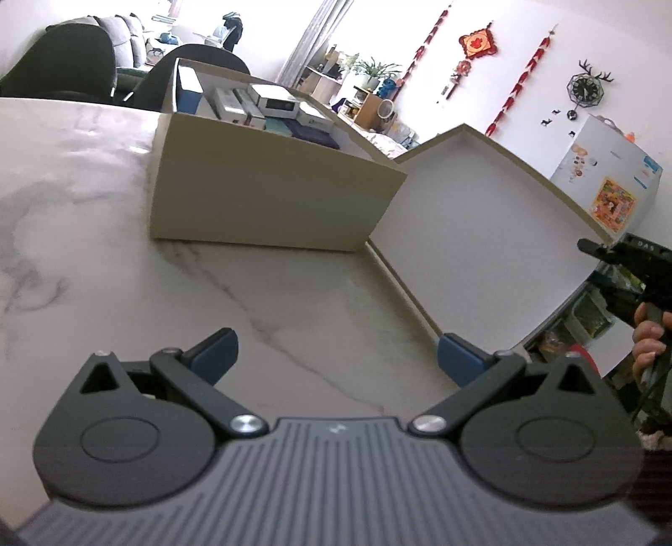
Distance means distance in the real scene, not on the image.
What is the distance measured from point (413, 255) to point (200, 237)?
0.832ft

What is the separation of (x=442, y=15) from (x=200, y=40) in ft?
10.65

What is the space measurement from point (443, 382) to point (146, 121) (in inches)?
22.00

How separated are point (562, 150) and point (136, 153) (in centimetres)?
222.2

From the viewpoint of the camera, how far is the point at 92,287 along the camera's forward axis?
0.581 feet

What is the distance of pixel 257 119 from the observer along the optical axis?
0.34 metres

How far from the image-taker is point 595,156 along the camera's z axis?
101.0cm

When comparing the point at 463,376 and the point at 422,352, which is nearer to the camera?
the point at 463,376

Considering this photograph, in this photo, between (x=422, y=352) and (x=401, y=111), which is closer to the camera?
(x=422, y=352)

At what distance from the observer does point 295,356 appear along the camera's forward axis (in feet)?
0.77

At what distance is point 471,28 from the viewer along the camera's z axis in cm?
218.5

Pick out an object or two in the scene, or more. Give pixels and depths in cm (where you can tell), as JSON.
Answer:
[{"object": "box lid", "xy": [483, 235]}, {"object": "marble table", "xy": [84, 235], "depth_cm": 20.2}, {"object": "open box", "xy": [269, 202], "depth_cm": 25.3}]

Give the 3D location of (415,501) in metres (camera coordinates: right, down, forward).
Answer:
(0.014, 0.045, 0.044)

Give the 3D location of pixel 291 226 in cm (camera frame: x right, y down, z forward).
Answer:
(-4.4, -3.4, 28.8)

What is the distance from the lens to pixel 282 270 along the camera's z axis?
301 mm

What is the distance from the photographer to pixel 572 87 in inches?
56.54

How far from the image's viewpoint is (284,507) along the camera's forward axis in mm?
44

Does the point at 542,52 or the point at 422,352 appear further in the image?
the point at 542,52
